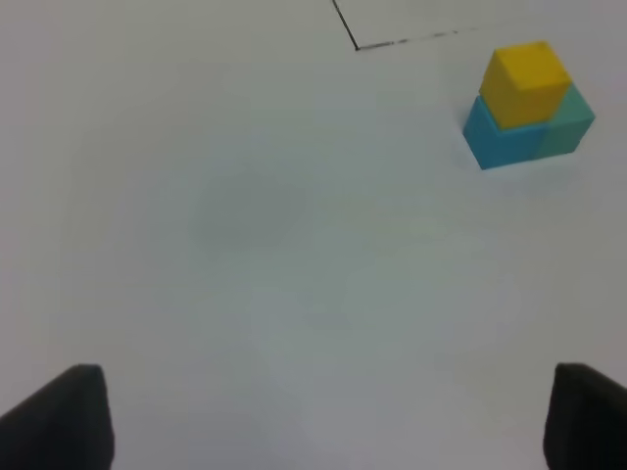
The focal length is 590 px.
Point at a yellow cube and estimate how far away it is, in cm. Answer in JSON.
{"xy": [525, 85], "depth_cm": 40.3}
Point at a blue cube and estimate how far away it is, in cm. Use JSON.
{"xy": [497, 147], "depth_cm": 44.2}
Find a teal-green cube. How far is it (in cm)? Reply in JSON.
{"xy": [573, 117], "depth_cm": 44.1}
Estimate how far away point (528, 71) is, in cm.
40.9
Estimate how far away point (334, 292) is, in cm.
40.0
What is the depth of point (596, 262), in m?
0.42
